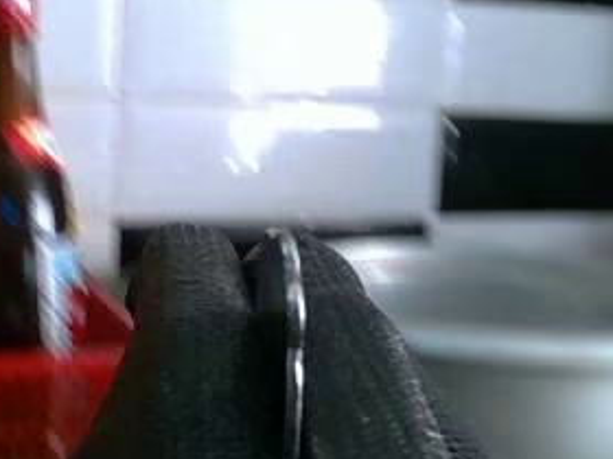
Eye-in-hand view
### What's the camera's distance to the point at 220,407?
It's 6 centimeters away.

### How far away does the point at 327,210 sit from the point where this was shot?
The camera is 77 centimeters from the point at 327,210.

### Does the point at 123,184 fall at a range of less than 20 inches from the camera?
no

